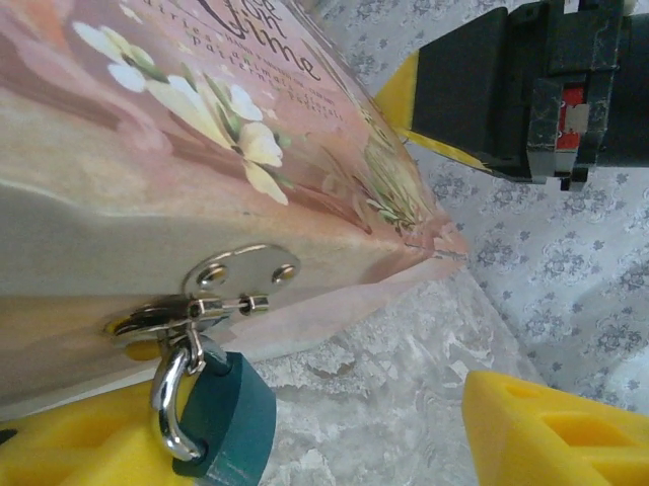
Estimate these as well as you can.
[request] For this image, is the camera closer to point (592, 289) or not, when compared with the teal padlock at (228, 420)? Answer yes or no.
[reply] No
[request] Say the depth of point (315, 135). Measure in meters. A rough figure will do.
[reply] 0.10 meters
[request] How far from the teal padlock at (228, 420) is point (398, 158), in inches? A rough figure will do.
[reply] 5 inches
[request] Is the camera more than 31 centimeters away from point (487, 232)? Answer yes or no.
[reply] Yes
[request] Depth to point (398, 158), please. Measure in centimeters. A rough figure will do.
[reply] 16 centimeters
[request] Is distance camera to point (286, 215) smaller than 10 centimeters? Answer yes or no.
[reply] Yes
